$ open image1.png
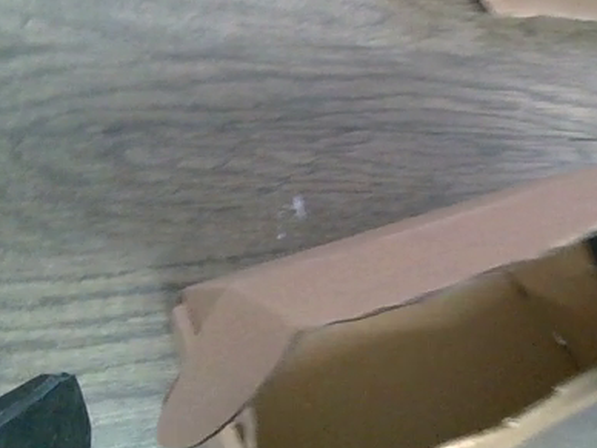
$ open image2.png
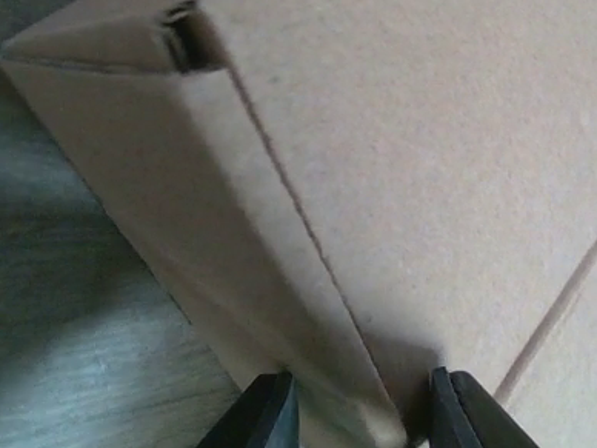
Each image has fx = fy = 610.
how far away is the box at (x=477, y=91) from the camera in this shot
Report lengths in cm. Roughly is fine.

8 centimeters.

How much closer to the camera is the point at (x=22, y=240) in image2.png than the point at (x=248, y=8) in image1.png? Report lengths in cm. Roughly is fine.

22 centimeters.

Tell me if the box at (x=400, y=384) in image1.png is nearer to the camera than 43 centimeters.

Yes.

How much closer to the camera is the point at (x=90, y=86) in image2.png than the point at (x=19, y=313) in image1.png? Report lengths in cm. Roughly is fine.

19 centimeters.

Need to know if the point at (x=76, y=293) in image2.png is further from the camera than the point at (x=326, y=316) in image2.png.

Yes.

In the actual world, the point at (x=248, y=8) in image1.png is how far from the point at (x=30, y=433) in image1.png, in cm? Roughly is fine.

28 centimeters.

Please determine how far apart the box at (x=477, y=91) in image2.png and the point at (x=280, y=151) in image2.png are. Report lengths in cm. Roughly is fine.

4 centimeters.

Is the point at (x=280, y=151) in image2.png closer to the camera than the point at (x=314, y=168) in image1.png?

Yes.

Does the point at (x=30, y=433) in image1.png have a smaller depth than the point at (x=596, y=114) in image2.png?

Yes.

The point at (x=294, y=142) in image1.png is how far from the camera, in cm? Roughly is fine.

31 centimeters.

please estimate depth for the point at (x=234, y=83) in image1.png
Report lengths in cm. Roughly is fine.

31 centimeters.

